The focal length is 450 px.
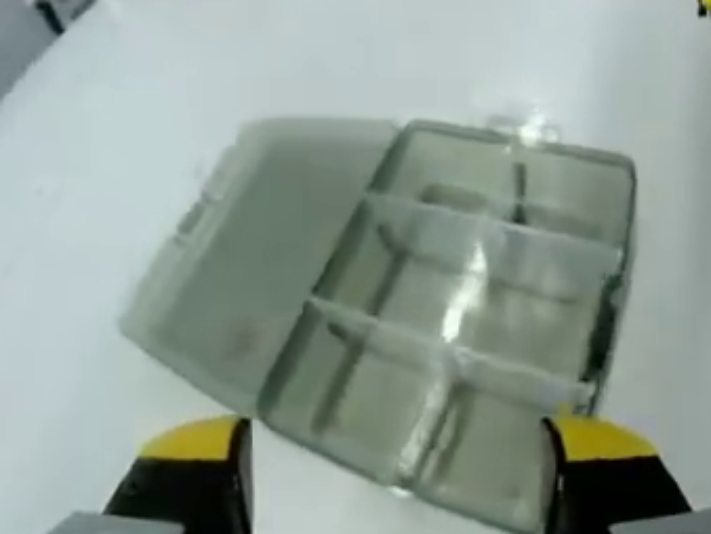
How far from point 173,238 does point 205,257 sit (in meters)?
0.023

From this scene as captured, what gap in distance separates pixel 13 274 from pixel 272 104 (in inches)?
12.25

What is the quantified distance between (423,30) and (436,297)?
242 mm

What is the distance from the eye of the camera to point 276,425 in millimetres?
167

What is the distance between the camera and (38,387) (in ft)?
0.889

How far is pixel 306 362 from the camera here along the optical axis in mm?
192

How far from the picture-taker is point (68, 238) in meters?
0.342

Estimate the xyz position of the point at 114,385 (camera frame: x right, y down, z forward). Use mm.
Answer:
(-156, 79, 252)

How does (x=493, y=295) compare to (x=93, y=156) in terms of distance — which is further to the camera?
(x=93, y=156)

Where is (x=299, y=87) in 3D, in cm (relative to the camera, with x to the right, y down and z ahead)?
(-4.7, -14.4, 33.9)

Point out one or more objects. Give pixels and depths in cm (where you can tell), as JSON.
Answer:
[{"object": "clear plastic compartment box", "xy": [455, 339]}, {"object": "white table", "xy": [74, 162], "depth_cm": 40.6}]

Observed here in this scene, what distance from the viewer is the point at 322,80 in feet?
1.101

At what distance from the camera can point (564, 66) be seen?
0.892ft

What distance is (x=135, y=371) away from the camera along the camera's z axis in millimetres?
252

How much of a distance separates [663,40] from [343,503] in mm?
386

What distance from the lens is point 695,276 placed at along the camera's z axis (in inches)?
7.08

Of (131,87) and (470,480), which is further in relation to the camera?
(131,87)

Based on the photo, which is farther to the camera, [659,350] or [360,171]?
[360,171]
